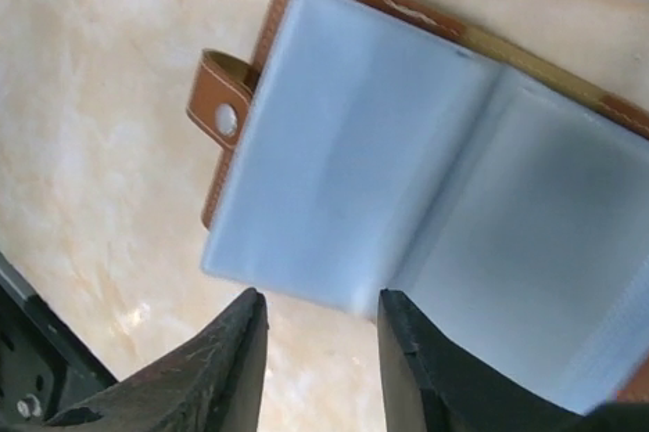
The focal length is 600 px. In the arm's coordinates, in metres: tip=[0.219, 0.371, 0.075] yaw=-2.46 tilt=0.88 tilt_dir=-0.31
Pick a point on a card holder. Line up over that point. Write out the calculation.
Card holder: at (474, 193)
Where the gripper would land: (401, 266)
Gap right in the image ≈ 0.020 m
Gap up in the image ≈ 0.023 m
Image right, in the arm's axes = (cos(yaw), sin(yaw)) = (cos(-2.46), sin(-2.46)) = (-0.777, -0.630)
Image up, in the arm's axes = (-sin(yaw), cos(yaw)) = (0.630, -0.777)
Move = gap right · image right + gap up · image up = 0.020 · (-0.777, -0.630) + 0.023 · (0.630, -0.777) = (-0.001, -0.030) m
Goal = tip + move = (0.219, 0.371) + (-0.001, -0.030) = (0.218, 0.341) m
Distance to move = √((-0.001)² + (-0.030)²) = 0.030 m
Lined up before moving (within 0.02 m)? 0.030 ≥ 0.02, so no
